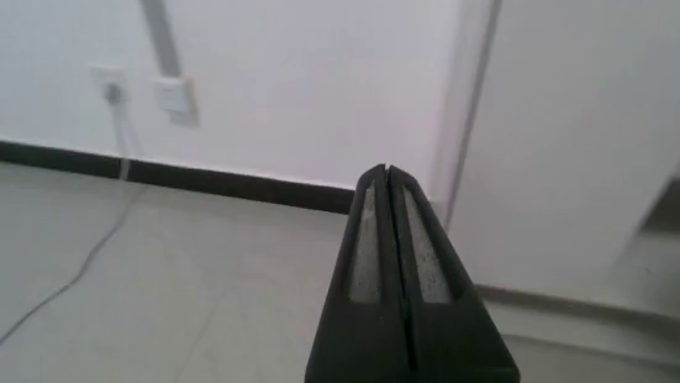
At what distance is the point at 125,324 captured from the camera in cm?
65.9

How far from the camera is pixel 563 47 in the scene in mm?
340

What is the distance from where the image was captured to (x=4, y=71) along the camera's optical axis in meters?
0.80

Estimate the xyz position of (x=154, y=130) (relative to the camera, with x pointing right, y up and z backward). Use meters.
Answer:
(-0.362, 0.120, -0.801)

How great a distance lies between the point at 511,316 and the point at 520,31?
45.6 centimetres

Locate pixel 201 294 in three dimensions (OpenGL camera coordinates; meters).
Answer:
(-0.234, -0.175, -0.689)

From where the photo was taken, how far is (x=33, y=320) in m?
0.68

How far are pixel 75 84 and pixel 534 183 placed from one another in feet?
2.67

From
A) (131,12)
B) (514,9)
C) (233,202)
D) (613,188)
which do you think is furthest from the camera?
(233,202)

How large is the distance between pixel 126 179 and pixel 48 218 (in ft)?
0.53

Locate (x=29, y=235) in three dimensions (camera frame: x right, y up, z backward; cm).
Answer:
(-61.0, -8.6, -80.6)

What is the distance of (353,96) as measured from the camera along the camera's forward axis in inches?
26.27

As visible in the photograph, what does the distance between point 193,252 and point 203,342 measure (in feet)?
0.60

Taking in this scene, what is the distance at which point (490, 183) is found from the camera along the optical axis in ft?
1.45

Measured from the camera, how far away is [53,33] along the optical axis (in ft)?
2.37

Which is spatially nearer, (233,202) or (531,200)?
(531,200)

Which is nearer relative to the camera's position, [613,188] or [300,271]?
[613,188]

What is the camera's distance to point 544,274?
52.0 centimetres

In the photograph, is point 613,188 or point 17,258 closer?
point 613,188

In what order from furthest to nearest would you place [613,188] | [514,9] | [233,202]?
[233,202]
[613,188]
[514,9]

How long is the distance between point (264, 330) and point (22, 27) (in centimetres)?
67.8

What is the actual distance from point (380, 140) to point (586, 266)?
1.209 feet

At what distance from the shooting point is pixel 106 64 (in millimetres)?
737
